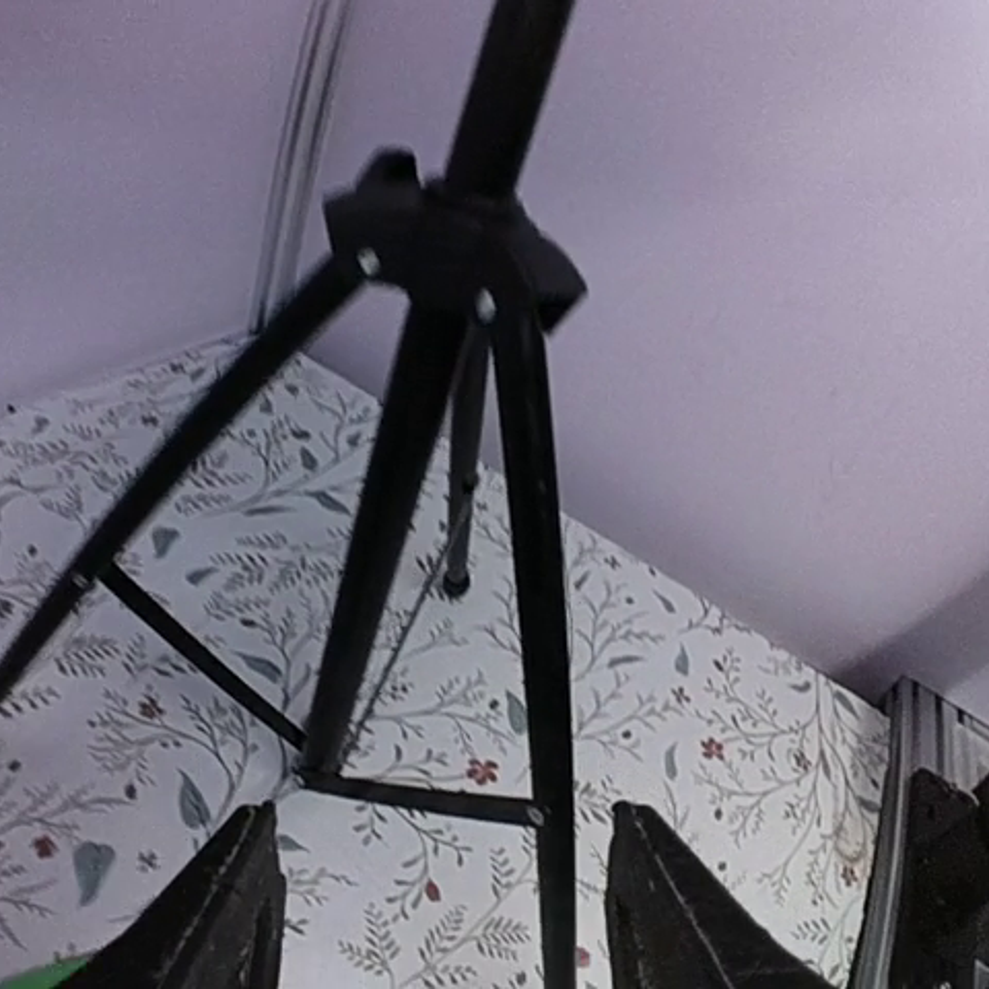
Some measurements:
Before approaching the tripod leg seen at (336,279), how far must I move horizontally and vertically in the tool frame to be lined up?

28 mm left and 61 mm up

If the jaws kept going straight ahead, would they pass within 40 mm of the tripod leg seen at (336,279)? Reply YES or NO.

NO

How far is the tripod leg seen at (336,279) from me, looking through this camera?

171 mm

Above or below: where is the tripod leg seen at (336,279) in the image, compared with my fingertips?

above

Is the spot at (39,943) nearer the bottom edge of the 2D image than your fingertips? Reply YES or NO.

YES

